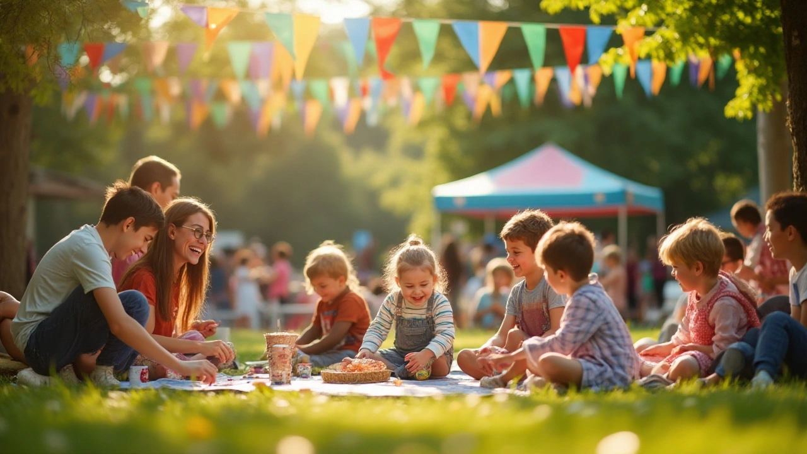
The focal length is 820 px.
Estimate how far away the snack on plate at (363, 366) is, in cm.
477.3
